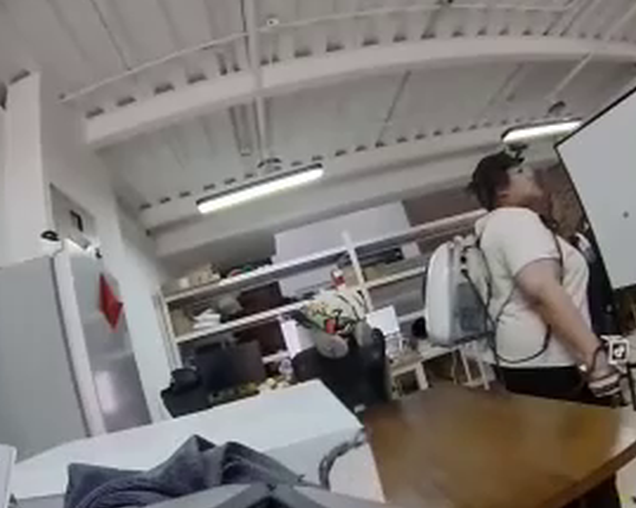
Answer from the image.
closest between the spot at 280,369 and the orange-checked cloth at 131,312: Not in view.
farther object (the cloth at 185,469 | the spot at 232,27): spot at 232,27
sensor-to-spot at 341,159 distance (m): 4.09
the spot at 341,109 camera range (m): 3.24
